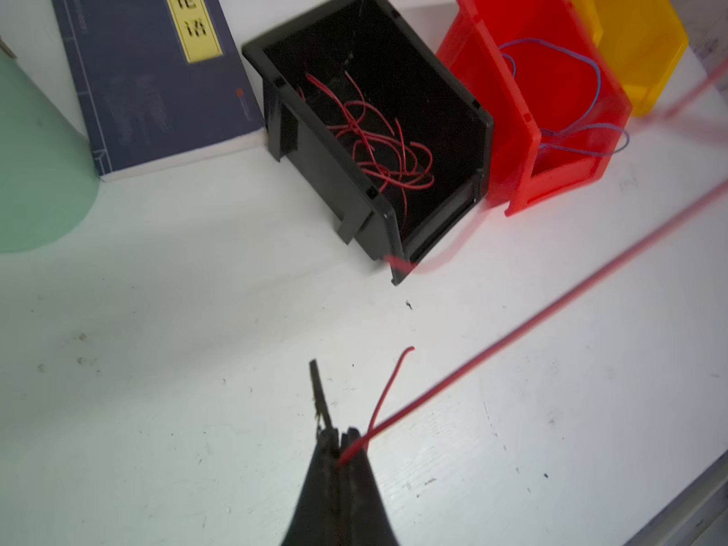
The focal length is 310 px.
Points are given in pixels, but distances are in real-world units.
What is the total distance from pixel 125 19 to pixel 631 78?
520mm

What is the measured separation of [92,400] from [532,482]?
0.335m

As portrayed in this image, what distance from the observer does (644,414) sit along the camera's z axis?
31.1cm

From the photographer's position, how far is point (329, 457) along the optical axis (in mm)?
80

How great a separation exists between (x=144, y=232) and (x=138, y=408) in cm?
11.7

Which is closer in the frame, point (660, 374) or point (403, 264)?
point (403, 264)

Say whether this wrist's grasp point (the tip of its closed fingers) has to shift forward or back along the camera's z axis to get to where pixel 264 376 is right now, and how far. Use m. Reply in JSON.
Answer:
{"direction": "forward", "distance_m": 0.127}

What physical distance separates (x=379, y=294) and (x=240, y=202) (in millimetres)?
136

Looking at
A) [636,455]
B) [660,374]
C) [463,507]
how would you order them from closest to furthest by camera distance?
[463,507]
[636,455]
[660,374]

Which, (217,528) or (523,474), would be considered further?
(523,474)

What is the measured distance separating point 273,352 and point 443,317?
0.146 meters

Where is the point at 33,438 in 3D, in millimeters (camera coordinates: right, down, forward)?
(-206, 97, 177)

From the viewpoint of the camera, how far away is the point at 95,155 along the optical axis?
21.5 cm

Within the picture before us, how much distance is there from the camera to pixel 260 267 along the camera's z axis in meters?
0.238

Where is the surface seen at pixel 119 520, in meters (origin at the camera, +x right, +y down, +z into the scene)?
(-0.152, 0.144, 0.181)

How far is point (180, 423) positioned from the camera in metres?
0.201

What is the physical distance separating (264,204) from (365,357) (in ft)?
0.472

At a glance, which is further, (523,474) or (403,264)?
(523,474)

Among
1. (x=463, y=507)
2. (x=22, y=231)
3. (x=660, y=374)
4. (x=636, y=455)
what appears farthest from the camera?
(x=660, y=374)

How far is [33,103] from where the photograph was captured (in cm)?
15.8

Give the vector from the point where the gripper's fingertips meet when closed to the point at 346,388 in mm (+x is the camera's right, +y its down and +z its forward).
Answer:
(-7, 34, 142)

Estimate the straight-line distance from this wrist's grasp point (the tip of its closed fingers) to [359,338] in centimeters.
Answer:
15.3

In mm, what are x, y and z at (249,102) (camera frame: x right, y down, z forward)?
(-97, -135, 251)

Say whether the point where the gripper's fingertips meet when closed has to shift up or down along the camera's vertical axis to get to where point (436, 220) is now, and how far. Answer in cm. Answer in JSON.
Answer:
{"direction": "up", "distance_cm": 8.7}

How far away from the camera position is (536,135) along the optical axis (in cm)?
24.1

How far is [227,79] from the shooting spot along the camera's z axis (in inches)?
9.91

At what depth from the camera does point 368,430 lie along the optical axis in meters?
0.234
